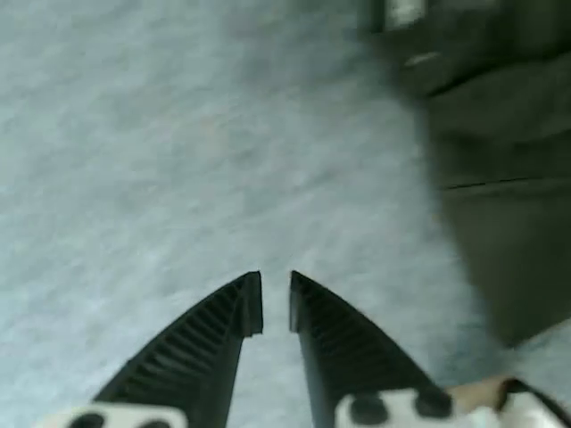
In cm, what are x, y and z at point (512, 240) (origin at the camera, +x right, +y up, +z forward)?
(12.2, -1.3, 21.5)

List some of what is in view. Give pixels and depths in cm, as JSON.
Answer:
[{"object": "shirt", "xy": [500, 178], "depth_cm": 20.4}]

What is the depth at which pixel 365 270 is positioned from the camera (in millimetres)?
225

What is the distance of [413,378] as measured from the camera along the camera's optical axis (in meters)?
0.085

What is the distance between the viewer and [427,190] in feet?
0.685

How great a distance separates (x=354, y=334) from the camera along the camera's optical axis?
0.101m

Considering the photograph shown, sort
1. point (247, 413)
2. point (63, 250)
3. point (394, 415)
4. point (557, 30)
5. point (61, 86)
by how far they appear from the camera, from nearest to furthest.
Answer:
point (394, 415), point (557, 30), point (61, 86), point (63, 250), point (247, 413)

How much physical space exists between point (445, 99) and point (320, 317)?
0.136 m

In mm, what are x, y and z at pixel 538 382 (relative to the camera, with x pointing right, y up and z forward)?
(154, -101, 244)

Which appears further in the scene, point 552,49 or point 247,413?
point 247,413

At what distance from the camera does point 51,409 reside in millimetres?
269

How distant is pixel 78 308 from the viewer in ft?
0.795

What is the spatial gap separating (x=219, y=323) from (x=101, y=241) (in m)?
0.148

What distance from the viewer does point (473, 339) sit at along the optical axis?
0.236m

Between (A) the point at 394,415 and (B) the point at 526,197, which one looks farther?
(B) the point at 526,197

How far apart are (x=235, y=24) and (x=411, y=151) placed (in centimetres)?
10.4

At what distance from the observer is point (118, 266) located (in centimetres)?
23.1

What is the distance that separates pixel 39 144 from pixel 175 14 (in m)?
0.098
